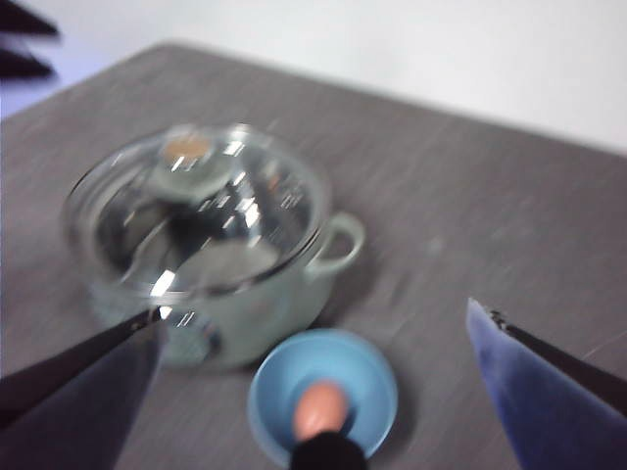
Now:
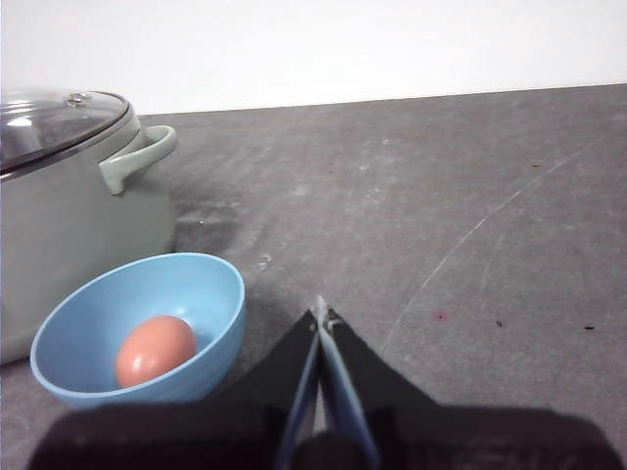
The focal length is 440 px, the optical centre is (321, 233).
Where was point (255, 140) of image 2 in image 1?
[398, 153]
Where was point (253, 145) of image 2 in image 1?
[396, 160]
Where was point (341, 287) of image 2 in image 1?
[458, 380]
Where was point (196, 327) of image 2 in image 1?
[346, 388]
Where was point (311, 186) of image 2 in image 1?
[445, 241]
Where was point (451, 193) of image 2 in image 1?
[573, 299]
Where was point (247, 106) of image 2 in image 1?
[394, 94]
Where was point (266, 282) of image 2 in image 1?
[398, 351]
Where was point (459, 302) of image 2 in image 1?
hidden
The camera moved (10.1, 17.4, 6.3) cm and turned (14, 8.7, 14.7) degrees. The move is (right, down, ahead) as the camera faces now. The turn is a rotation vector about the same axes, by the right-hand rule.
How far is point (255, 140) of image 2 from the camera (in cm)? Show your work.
Same point in image 1: (398, 153)
Lens distortion: small
Corrected for the turn = (398, 153) rotated by (-14, -8.7, -14.7) degrees = (322, 253)
Disparity in y = 253 - 140 = 113 px
Pixels from centre = 253 - 233 = 20 px
Depth = (focal length · move down - pixels from centre · move ahead) / disparity = (440 · 17.4 - 20 · 6.3) / 113 = (7656 - 126) / 113 = 7530 / 113 = 66.6 cm
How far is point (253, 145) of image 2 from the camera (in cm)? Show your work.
Same point in image 1: (396, 160)
Lens distortion: small
Corrected for the turn = (396, 160) rotated by (-14, -8.7, -14.7) degrees = (322, 260)
Disparity in y = 260 - 145 = 115 px
Pixels from centre = 260 - 233 = 27 px
Depth = (focal length · move down - pixels from centre · move ahead) / disparity = (440 · 17.4 - 27 · 6.3) / 115 = (7656 - 170.1) / 115 = 7485.9 / 115 = 65.1 cm
